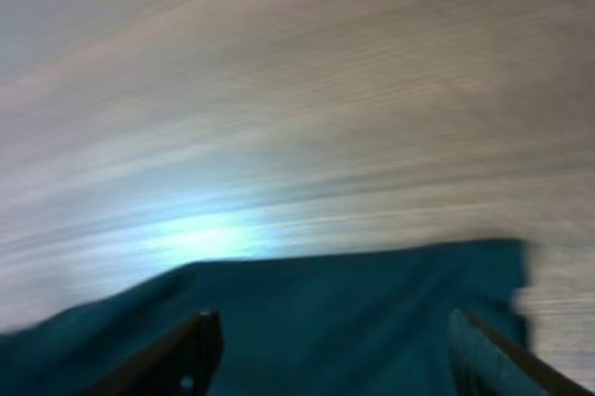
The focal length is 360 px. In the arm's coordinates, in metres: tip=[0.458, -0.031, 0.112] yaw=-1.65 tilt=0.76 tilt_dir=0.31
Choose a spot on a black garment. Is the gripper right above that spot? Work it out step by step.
Black garment: at (334, 319)
Where the gripper would land: (407, 309)
Error right in the image ≈ -0.046 m
Error up in the image ≈ -0.007 m
Image right, in the arm's axes = (cos(yaw), sin(yaw)) = (cos(-1.65), sin(-1.65)) = (-0.079, -0.997)
Image up, in the arm's axes = (-sin(yaw), cos(yaw)) = (0.997, -0.079)
Move = error right * image right + error up * image up = -0.046 * (-0.079, -0.997) + (-0.007) * (0.997, -0.079) = (-0.003, 0.046) m
Goal = tip + move = (0.458, -0.031) + (-0.003, 0.046) = (0.455, 0.015) m
Distance to move = sqrt((-0.003)^2 + 0.046^2) = 0.046 m
Lined up (within 0.02 m)? 0.046 >= 0.02, so no
